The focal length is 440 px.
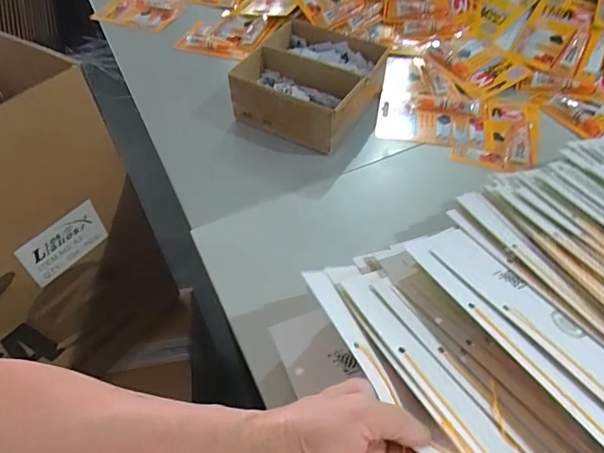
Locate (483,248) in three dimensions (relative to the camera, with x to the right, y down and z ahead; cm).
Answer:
(16.9, 2.1, 41.2)

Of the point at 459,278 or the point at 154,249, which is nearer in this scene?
the point at 459,278

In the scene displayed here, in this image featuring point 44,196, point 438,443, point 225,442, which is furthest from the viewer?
point 44,196

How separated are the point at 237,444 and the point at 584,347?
272 millimetres

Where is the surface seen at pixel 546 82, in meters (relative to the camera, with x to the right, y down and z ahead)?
(0.354, -0.209, 0.641)

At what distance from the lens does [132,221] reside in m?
0.72

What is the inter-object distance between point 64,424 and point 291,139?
425 millimetres

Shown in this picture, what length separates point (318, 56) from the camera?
2.081 feet

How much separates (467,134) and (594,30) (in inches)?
10.93

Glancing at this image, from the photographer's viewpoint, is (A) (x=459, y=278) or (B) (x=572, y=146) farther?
(B) (x=572, y=146)

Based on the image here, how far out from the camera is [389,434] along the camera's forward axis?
28.3 cm

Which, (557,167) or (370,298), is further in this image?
(557,167)

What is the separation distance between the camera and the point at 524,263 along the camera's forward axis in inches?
16.00

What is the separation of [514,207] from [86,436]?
1.369 feet

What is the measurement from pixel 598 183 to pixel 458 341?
0.27 meters

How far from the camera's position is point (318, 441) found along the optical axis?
0.27 m

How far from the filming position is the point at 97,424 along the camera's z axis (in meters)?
0.27

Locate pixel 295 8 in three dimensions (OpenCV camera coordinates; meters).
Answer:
(-0.011, -0.353, 0.716)

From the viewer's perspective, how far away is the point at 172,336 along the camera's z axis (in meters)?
0.85

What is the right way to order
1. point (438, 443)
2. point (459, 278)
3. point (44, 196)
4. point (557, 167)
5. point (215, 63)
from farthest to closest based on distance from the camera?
point (215, 63), point (44, 196), point (557, 167), point (459, 278), point (438, 443)

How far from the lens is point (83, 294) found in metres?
0.68

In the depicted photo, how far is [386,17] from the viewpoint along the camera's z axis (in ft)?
2.31

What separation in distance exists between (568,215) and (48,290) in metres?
0.66
